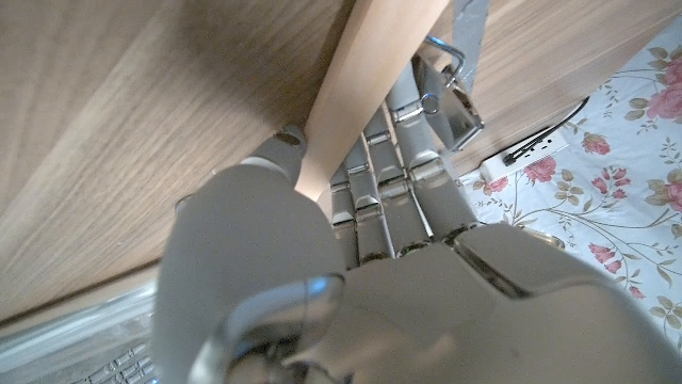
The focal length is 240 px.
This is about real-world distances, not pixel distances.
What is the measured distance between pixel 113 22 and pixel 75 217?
0.127 meters

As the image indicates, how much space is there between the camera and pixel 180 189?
147 millimetres

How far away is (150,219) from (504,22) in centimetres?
24.1

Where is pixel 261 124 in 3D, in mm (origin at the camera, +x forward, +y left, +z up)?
(120, 38, 34)

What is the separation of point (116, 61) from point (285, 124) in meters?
0.066

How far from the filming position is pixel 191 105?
96 millimetres

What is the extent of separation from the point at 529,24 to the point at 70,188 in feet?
0.792

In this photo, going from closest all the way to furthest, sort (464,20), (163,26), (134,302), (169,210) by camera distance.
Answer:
(163,26) < (464,20) < (169,210) < (134,302)

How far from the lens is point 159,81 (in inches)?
3.25

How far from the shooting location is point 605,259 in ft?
1.504

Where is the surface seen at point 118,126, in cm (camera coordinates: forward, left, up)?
(9.3, 8.5, 2.6)

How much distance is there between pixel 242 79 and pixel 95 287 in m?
0.310

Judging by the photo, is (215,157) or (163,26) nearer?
(163,26)

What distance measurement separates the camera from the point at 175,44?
7.4 centimetres

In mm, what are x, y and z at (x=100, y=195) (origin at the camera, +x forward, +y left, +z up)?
(127, 126, 1)

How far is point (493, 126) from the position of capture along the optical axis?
23.9 centimetres

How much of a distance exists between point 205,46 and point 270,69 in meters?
0.023

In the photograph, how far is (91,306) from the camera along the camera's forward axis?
0.251 metres

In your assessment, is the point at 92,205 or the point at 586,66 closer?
the point at 92,205

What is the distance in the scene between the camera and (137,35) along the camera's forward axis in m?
0.069

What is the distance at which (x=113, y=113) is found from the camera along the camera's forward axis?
87 mm

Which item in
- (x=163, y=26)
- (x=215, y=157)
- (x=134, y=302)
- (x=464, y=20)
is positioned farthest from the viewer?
(x=134, y=302)
